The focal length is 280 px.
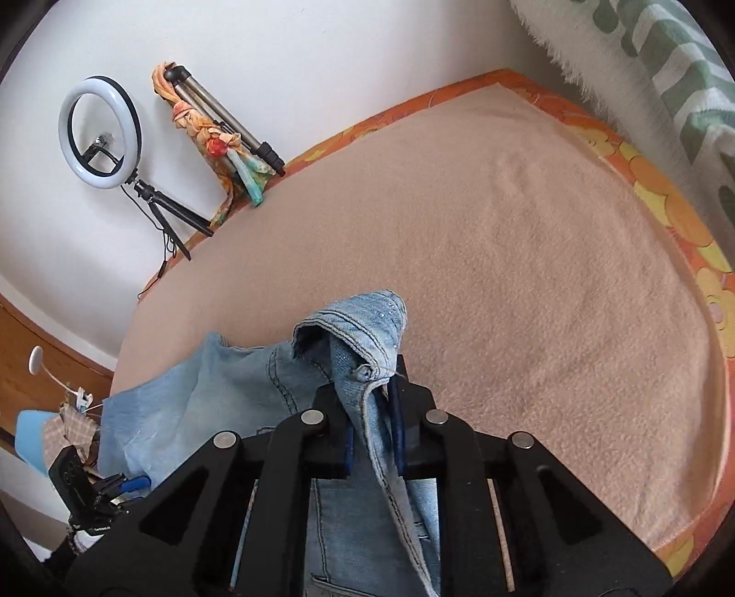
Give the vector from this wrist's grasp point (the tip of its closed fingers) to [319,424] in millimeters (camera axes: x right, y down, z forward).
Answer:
(-16, 2, -53)

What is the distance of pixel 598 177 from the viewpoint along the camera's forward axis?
0.563ft

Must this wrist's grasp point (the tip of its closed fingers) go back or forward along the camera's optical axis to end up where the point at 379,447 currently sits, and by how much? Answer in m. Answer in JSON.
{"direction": "back", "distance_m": 0.041}

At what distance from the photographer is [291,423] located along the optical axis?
7.6 cm

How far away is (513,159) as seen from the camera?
22.8 centimetres

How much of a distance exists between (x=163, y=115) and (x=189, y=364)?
47.0 cm

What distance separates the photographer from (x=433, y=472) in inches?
2.62

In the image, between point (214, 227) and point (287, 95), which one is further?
point (214, 227)

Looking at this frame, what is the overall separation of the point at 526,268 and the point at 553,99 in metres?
0.279

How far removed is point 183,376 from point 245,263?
17.2 cm

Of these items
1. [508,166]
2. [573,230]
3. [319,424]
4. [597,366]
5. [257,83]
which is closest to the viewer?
[319,424]

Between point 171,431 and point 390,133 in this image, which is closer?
point 171,431

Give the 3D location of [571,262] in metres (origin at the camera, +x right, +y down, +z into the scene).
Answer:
(0.137, -0.021, 0.157)

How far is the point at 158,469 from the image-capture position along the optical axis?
0.205m

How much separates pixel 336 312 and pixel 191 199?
0.614 metres

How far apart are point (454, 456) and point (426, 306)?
0.465 ft

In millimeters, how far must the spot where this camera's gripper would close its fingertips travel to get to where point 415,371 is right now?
58

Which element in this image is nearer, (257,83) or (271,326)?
(271,326)

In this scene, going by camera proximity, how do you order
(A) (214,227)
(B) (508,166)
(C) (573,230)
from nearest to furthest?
(C) (573,230), (B) (508,166), (A) (214,227)

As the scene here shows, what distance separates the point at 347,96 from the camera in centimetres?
40.4

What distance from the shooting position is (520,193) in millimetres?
206

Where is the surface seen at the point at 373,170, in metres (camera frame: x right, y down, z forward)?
(0.005, -0.150, 0.327)

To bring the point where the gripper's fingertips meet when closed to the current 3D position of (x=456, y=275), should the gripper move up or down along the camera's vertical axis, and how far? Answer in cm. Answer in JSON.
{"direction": "up", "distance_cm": 4.9}

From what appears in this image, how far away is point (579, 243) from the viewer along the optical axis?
160 millimetres

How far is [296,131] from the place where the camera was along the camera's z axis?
17.63 inches

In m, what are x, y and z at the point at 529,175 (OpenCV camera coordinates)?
(0.143, -0.105, 0.209)

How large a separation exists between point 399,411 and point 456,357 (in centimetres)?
9.7
